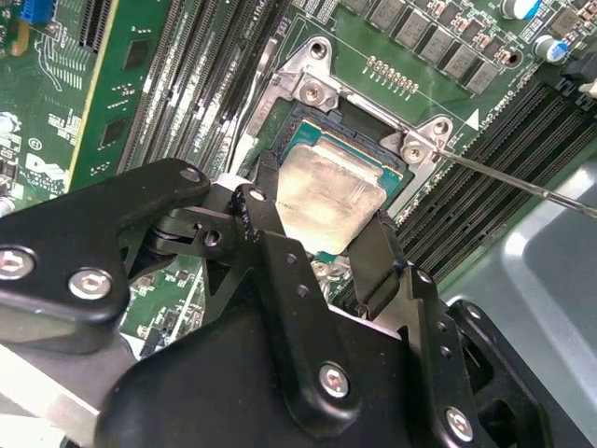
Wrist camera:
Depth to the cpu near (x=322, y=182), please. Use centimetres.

It's about 14.0 cm away.

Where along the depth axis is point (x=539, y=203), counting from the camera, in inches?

Estimated at 6.4 in.

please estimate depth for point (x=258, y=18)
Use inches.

It's about 4.8 in away.

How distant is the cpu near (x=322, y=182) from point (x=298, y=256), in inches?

Somewhere around 2.2 in.

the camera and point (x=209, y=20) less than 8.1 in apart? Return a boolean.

true

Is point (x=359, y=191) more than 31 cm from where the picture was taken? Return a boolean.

false

